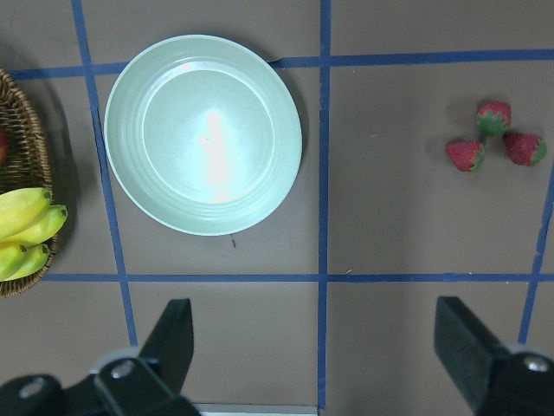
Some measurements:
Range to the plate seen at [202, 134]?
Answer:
16 in
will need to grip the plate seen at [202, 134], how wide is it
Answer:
8 in
